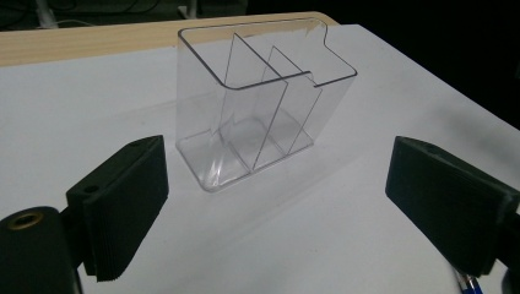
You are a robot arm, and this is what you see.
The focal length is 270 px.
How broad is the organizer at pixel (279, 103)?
about 13.2 cm
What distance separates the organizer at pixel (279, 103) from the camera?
about 16.9 cm
